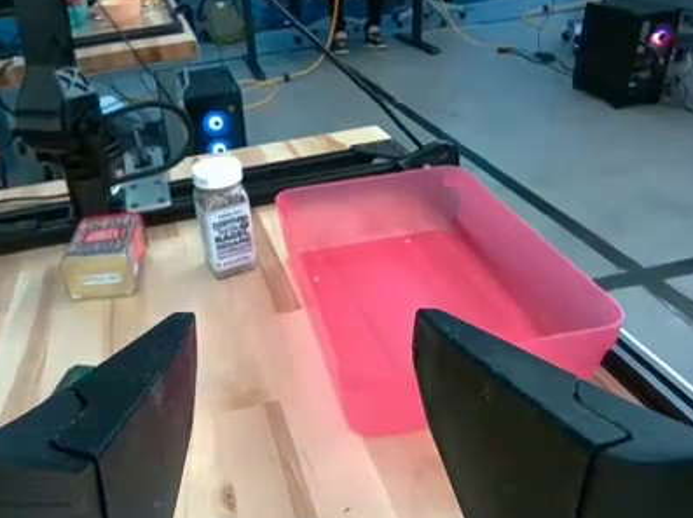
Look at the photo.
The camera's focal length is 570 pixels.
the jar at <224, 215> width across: 48 mm.
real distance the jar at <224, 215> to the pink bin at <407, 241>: 205 mm.
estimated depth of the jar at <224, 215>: 523 mm.
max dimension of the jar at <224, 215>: 115 mm.
